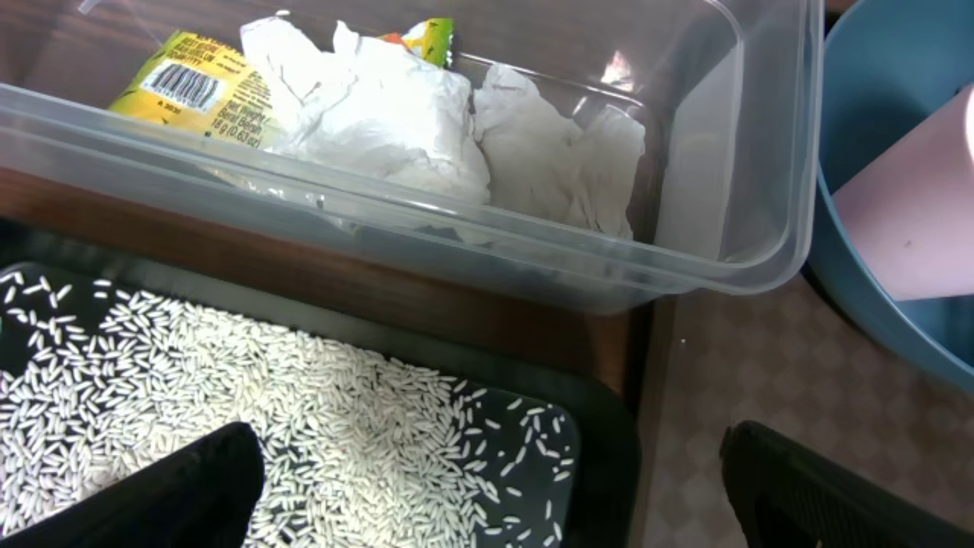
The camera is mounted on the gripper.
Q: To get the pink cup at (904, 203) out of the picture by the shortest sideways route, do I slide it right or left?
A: right
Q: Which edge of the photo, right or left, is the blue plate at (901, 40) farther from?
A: left
